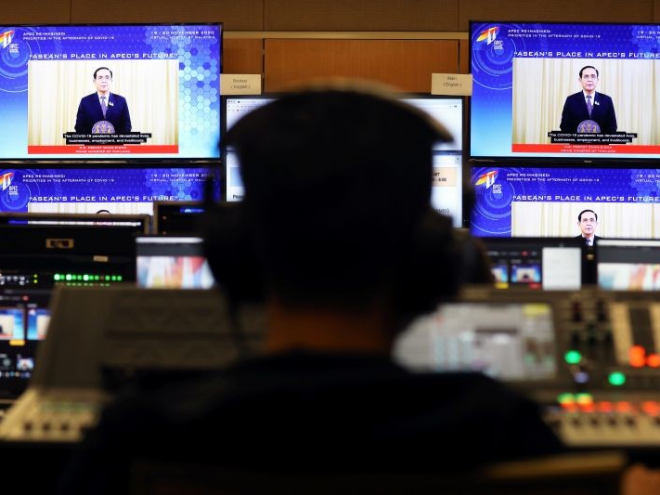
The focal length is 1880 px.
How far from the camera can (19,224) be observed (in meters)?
5.33

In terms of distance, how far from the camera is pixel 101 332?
3.30 metres

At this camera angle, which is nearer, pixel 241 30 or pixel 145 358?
pixel 145 358

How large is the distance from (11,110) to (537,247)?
5602 millimetres

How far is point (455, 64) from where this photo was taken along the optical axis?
426 inches

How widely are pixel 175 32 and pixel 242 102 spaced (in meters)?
0.54

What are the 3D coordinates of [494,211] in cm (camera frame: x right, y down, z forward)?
(89, -20, 1016)

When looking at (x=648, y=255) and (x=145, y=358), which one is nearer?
(x=145, y=358)

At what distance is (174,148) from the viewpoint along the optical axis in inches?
402

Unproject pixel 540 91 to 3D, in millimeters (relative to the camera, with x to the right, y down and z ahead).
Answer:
(1131, -837, 10070)

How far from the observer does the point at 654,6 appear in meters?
10.9

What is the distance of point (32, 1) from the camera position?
1115 centimetres

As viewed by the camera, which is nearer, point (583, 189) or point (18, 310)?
point (18, 310)

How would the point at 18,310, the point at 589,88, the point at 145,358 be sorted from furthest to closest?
the point at 589,88 > the point at 18,310 > the point at 145,358

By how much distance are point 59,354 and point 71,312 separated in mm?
104

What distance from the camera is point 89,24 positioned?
10.3m

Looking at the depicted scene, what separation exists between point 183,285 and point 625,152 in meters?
5.45

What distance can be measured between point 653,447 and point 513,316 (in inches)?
17.2

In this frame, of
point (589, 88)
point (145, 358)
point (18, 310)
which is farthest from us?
point (589, 88)

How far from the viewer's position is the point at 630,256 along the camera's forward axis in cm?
521

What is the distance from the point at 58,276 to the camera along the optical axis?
5283 millimetres

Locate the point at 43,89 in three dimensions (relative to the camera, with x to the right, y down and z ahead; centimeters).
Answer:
(-157, -86, 1028)

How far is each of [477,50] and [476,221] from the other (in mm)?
920
